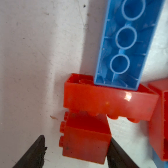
How far are the pincers' tips from the red lego at x=86, y=140?
[A] 1.0cm
[B] 2.1cm
B
